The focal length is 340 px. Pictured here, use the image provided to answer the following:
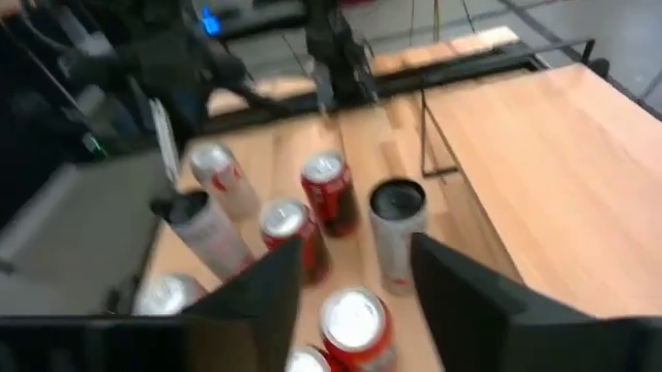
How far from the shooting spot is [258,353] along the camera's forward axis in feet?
0.195

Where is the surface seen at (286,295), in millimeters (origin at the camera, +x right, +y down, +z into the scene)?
(-10, 25, 78)

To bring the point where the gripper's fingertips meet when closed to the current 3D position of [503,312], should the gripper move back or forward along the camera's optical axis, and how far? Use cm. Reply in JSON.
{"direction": "back", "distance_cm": 4.9}

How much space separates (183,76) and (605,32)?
276.1cm

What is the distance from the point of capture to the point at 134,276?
1.717ft

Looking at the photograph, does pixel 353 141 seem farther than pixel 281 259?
Yes

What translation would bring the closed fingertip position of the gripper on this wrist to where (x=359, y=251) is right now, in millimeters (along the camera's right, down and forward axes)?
(33, 71, 362)

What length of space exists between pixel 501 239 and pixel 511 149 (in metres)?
0.112

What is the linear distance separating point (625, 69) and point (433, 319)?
98.51 inches

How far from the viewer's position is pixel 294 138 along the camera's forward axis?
0.673 m

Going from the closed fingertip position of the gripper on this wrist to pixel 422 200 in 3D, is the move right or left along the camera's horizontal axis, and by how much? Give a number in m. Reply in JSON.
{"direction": "right", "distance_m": 0.078}

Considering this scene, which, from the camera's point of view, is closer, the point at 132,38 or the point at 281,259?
the point at 281,259

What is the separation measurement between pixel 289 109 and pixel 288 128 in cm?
4.4

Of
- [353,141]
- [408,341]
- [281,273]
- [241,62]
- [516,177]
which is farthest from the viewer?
[353,141]

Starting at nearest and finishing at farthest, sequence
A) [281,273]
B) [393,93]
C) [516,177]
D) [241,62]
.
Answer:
[281,273] → [516,177] → [241,62] → [393,93]

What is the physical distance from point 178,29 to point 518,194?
14.86 inches

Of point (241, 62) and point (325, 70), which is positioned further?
point (325, 70)

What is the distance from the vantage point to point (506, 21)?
8.115 feet

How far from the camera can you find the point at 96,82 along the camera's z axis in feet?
1.169

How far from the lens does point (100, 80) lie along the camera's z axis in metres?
0.358

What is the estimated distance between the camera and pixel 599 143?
1.079 ft

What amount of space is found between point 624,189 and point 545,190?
6.0cm

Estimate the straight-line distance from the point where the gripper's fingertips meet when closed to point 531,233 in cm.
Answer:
23.6

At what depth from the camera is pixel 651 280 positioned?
239 millimetres

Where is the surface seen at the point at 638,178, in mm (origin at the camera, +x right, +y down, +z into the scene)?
(274, -8, 294)

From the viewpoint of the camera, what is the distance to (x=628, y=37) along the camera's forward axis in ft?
6.712

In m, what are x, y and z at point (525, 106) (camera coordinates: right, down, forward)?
(0.227, -0.092, 0.384)
